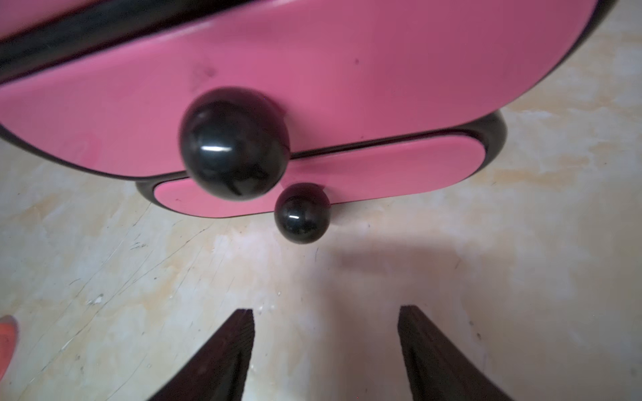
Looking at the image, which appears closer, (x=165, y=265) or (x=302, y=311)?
(x=302, y=311)

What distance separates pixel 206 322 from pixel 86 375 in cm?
9.3

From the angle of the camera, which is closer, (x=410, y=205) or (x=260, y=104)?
(x=260, y=104)

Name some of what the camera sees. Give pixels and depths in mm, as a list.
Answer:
- knobs (234, 144): 62 mm

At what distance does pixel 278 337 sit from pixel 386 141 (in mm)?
122

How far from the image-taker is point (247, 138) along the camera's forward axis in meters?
0.063

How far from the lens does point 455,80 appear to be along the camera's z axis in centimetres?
6.9

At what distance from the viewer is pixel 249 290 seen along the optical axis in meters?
0.151

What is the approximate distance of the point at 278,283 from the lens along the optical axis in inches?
5.83

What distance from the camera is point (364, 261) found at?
14.1 centimetres

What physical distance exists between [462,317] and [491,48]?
11.7 centimetres

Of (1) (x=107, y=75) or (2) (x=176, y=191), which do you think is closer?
(1) (x=107, y=75)

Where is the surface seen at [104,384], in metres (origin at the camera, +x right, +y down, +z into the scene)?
(-0.145, 0.116, 0.149)

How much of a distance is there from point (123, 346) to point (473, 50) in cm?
24.4

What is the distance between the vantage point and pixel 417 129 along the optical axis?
0.292 feet

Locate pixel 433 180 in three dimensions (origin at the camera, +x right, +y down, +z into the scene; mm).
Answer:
(64, -9, 130)

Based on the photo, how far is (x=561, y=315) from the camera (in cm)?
11.1

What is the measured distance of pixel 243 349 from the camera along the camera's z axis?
0.300ft
